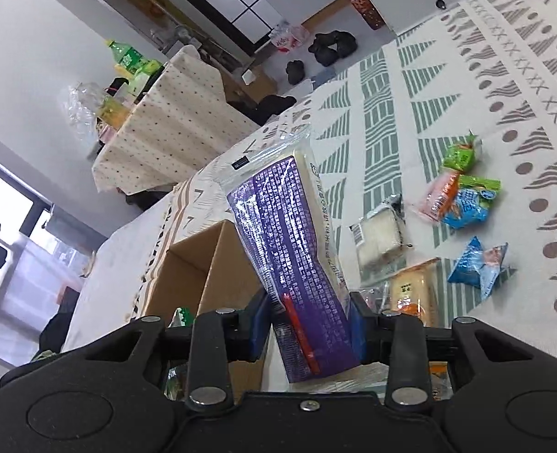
direct distance the orange pack at pixel 413,291–the blue pack at pixel 482,268 ... 0.060 metres
Euclidean the long purple snack bag at pixel 296,252–the surface at 24,238 ... 3.141 metres
the orange pack at pixel 413,291 z-depth ... 0.255 metres
greater camera distance (the blue pack at pixel 482,268, the long purple snack bag at pixel 296,252) ... The blue pack
the surface at 24,238 depth estimate ... 2.360 metres
the surface at 238,350 camera range ... 0.094 metres
the surface at 301,274 / the surface at 231,26 distance ... 3.547 metres
the surface at 231,26 z distance from camera ... 3.006 metres
